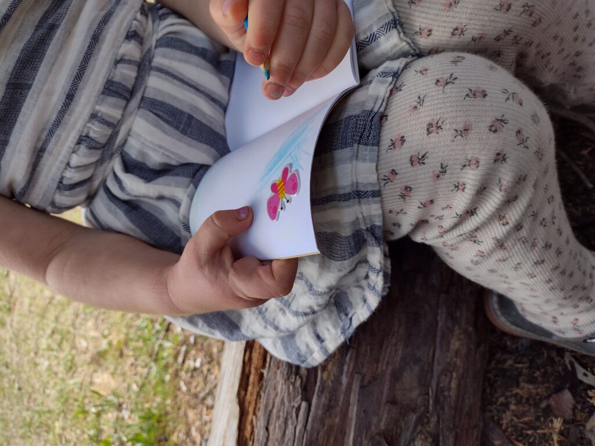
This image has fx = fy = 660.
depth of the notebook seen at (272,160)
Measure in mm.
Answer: The z-distance from the camera to the notebook seen at (272,160) is 420 mm.
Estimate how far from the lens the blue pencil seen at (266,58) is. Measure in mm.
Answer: The blue pencil seen at (266,58) appears at a camera distance of 360 mm.
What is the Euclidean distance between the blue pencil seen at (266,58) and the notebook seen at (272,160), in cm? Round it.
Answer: The blue pencil seen at (266,58) and the notebook seen at (272,160) are 8 cm apart.
